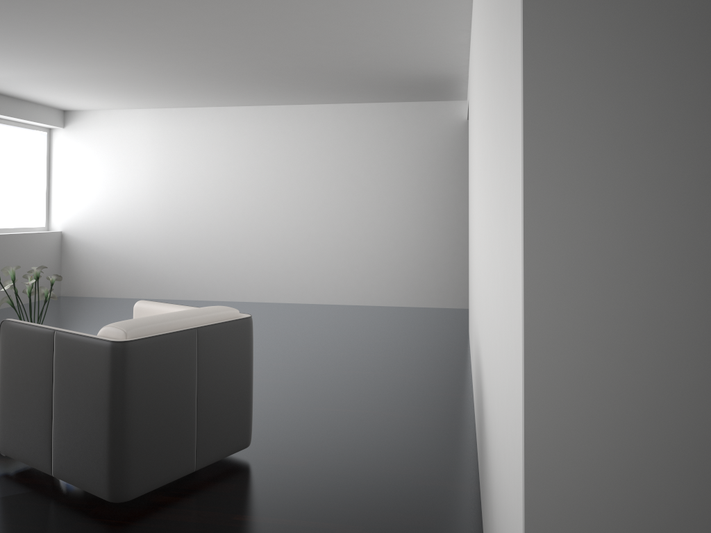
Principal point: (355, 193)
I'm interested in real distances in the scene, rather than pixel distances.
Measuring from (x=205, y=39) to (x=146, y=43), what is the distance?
20.3 inches

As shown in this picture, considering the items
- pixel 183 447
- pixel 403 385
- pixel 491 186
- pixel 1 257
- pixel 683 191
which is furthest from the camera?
pixel 1 257

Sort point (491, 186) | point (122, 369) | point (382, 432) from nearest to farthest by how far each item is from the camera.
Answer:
1. point (491, 186)
2. point (122, 369)
3. point (382, 432)

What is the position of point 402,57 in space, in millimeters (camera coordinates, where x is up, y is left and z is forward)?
(1182, -408, 5316)

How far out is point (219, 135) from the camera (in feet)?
25.9

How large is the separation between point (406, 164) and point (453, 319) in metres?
1.98

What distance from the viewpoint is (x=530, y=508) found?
2.65ft

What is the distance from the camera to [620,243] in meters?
0.80

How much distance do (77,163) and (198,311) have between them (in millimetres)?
6307

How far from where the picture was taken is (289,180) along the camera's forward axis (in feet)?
25.3

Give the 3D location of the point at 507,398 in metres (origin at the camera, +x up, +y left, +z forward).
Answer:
(-0.36, -0.26, 1.06)

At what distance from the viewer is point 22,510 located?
92.8 inches

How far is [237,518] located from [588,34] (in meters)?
2.21

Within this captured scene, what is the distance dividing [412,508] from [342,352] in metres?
2.66

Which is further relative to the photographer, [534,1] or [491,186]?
[491,186]

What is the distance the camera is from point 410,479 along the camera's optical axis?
8.67 feet

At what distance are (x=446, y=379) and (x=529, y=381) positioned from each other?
3.59m

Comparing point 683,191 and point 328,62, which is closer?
point 683,191

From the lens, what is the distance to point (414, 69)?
578 cm

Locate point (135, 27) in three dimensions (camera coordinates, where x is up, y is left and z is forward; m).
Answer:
(1.22, 1.62, 4.48)

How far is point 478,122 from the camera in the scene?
2843mm

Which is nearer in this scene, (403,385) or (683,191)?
(683,191)

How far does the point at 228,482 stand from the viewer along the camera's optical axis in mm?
2607
